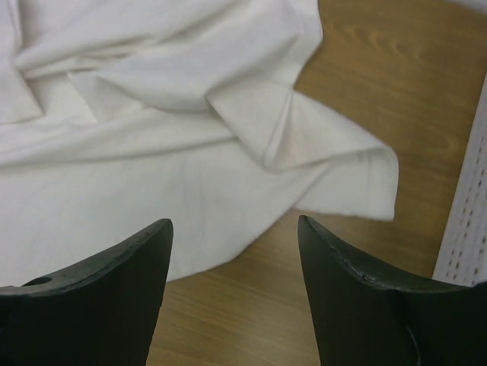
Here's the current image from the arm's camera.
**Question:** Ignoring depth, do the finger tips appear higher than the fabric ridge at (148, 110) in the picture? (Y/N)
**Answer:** N

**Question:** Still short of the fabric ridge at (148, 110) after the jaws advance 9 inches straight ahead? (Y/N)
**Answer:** N

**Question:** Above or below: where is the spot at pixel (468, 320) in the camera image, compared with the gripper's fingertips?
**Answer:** Below

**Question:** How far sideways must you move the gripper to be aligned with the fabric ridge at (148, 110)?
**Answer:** Left by 8.2 centimeters

